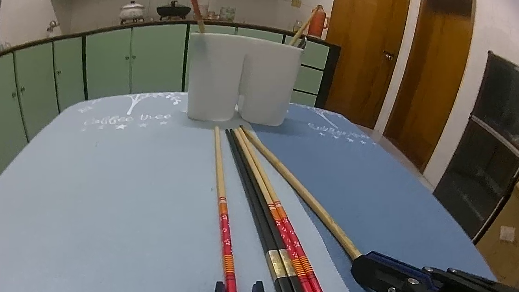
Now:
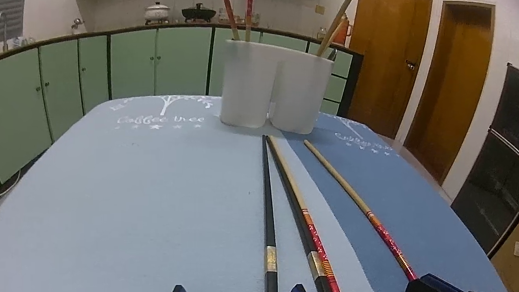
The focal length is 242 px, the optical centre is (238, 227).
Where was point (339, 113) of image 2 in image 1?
[316, 105]
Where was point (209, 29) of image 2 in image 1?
[184, 26]
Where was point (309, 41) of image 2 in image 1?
[284, 34]
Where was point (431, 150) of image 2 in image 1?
[411, 139]
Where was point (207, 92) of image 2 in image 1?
[183, 89]
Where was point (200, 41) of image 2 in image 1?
[174, 39]
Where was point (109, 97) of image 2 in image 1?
[83, 99]
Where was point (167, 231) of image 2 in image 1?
[125, 234]
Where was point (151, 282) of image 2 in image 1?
[109, 288]
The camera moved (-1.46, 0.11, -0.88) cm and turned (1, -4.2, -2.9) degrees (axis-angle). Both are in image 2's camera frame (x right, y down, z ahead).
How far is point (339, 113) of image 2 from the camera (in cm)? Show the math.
In image 1: (316, 105)
Lens distortion: too large to triangulate
Estimated depth ≈ 174.3 cm
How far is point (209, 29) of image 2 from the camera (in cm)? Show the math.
In image 1: (184, 26)
Lens distortion: too large to triangulate
Estimated depth ≈ 136.9 cm
